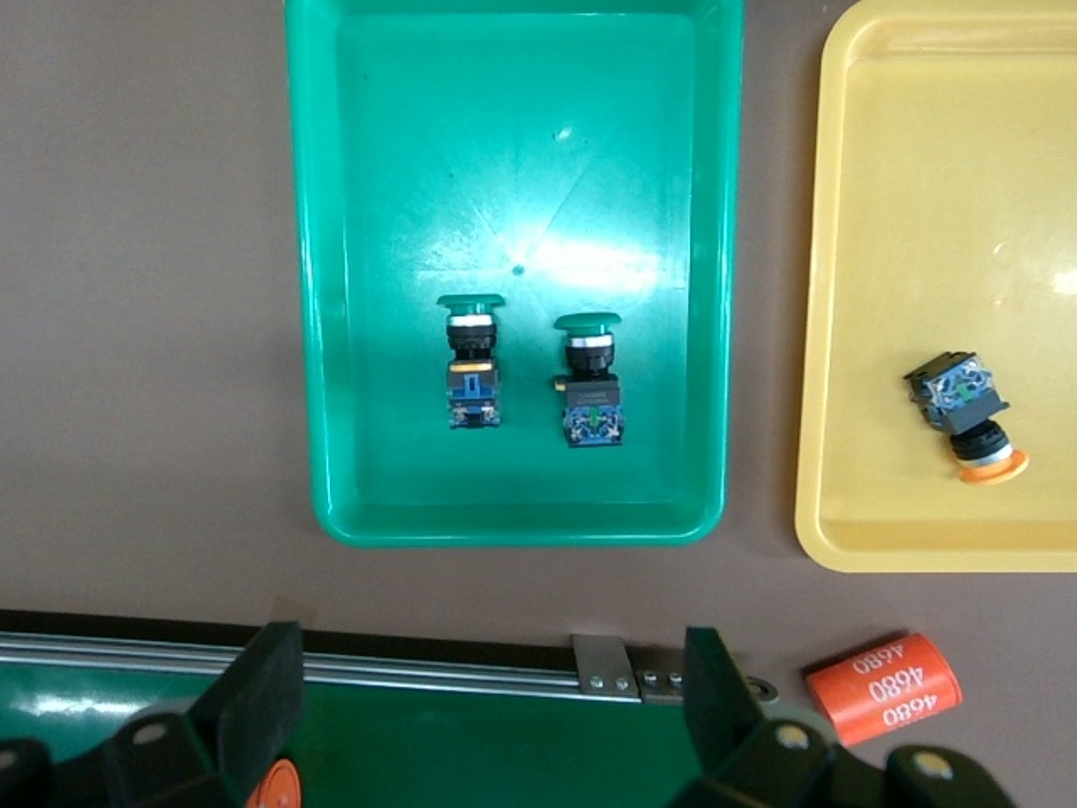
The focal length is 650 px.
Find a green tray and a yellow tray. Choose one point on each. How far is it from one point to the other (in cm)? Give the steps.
Green tray: at (532, 152), depth ≈ 38.8 cm
Yellow tray: at (944, 236), depth ≈ 39.6 cm
Difference in the image plane ≈ 25.7 cm
Depth difference = 39.6 - 38.8 = 0.8 cm
Total distance = sqrt(difference in the image plane^2 + depth difference^2) = sqrt(25.7^2 + 0.8^2) = 25.7 cm
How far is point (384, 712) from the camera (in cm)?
36.9
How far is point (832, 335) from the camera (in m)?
0.41
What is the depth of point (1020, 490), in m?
0.42
